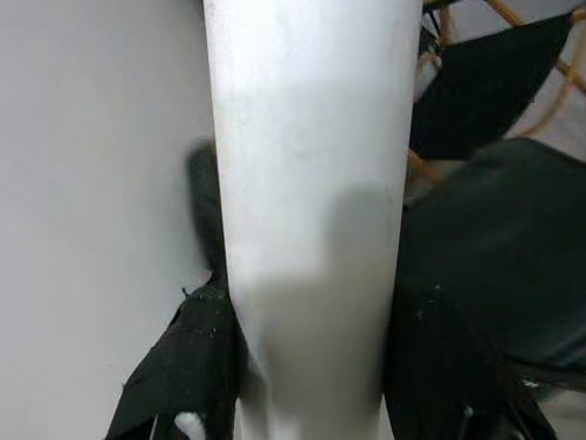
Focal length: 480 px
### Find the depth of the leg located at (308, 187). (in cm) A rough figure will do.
7

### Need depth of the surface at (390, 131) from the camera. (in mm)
72

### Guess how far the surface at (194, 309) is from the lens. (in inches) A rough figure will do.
3

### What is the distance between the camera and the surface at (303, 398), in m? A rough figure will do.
0.08

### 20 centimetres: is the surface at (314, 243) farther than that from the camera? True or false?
False

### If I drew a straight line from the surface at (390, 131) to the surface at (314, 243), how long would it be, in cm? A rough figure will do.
2

